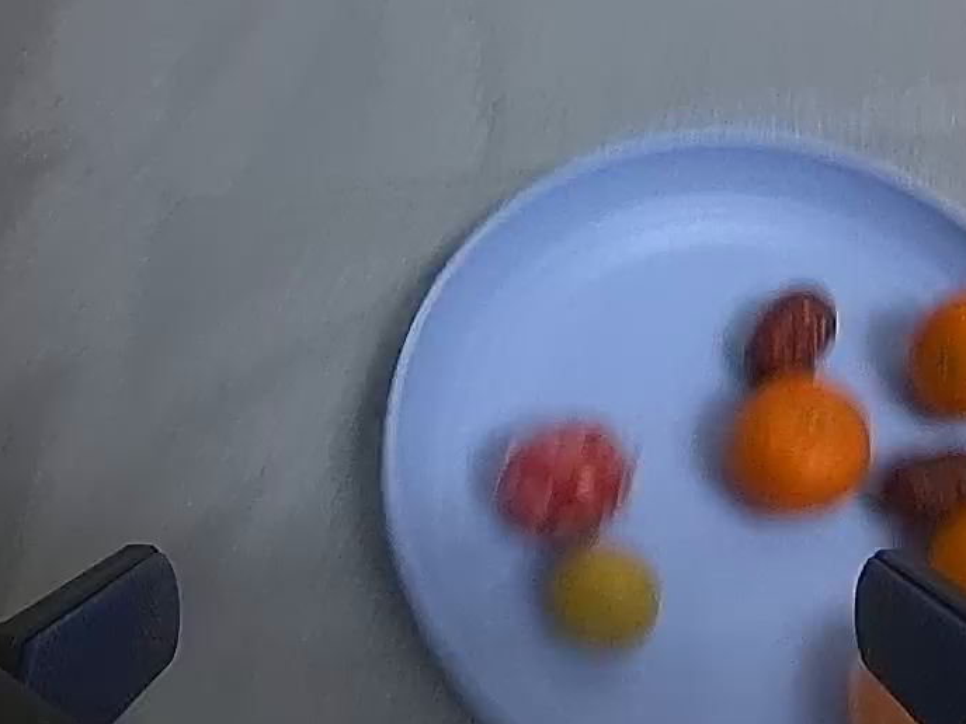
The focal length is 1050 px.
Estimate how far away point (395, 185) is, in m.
0.320
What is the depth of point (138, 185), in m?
0.312
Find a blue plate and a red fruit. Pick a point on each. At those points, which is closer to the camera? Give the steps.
Blue plate: pixel (612, 289), depth ≈ 29.4 cm
Red fruit: pixel (566, 480), depth ≈ 24.9 cm
Comparison: 24.9 < 29.4
Closer to the camera: red fruit
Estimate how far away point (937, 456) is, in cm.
26.2
